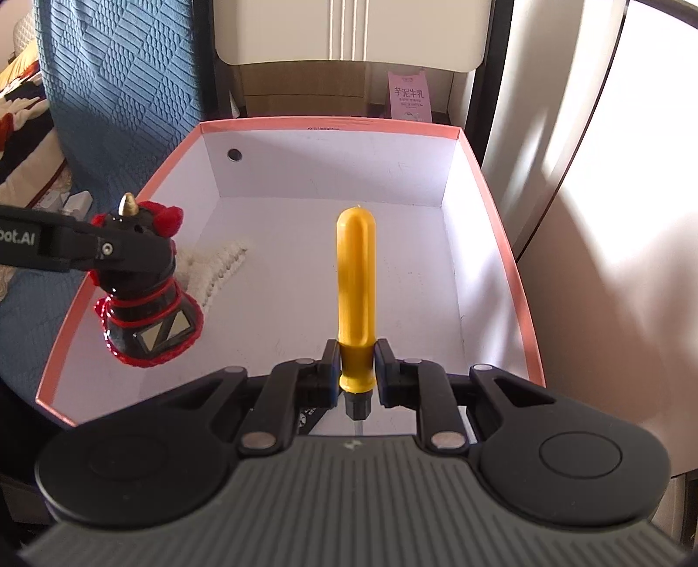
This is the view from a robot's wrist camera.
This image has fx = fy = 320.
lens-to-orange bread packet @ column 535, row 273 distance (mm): No orange bread packet visible
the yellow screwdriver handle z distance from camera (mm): 115
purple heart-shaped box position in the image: Not in this picture
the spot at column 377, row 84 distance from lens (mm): 1166
